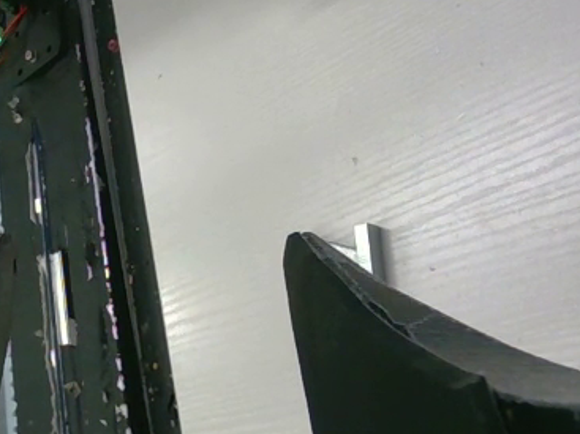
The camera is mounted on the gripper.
(1) What depth does the camera see the spot at pixel (x=508, y=199) at? Measure in mm. Answer in JSON.
Solution: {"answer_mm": 328}
(2) Where along the depth axis is the spot at pixel (x=131, y=414), counting from the camera? Measure in mm. Answer in JSON.
Solution: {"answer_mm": 431}
(3) Q: distance between the spot at pixel (x=81, y=125) and the spot at pixel (x=15, y=212)? Measure in mm. Answer in JSON.
Solution: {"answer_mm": 97}
(4) Estimate depth: the spot at pixel (x=264, y=125). Measure in mm. Answer in JSON.
Solution: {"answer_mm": 409}
(5) Depth check: which is nearer the camera, the spot at pixel (x=157, y=299) or the spot at pixel (x=15, y=212)? Answer in JSON.
Solution: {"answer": "spot at pixel (x=157, y=299)"}
